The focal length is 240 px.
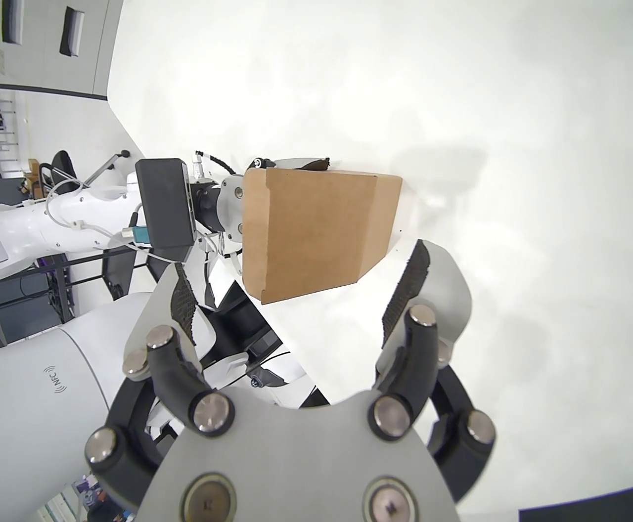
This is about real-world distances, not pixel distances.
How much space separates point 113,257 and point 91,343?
1457mm

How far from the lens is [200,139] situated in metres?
0.368

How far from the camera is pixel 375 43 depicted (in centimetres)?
20.8

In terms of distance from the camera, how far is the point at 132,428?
0.066 meters

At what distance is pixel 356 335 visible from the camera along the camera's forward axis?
0.301 m

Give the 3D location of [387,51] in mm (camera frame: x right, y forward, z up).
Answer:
(74, 204, 185)

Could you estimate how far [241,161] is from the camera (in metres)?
0.335

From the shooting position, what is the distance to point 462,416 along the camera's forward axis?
7.0cm

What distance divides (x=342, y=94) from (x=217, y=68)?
0.201 metres

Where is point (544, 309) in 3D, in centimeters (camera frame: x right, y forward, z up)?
(20.5, 18.7, -4.9)

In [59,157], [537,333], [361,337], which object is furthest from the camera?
[59,157]

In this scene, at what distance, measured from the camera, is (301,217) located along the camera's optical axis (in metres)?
0.144

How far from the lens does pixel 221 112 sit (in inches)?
13.02

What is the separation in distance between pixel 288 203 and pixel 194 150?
1.090 feet

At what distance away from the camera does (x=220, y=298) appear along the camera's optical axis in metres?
0.979

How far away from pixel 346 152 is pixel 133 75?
47.2cm

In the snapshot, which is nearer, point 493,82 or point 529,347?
point 493,82

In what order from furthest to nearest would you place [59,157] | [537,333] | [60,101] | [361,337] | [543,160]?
1. [60,101]
2. [59,157]
3. [361,337]
4. [537,333]
5. [543,160]

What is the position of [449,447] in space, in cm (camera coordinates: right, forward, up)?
(4.2, 6.4, -5.7)

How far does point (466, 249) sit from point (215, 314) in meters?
0.774

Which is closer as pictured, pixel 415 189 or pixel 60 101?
pixel 415 189

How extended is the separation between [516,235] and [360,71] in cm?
20.7

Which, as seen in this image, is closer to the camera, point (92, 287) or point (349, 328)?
point (349, 328)
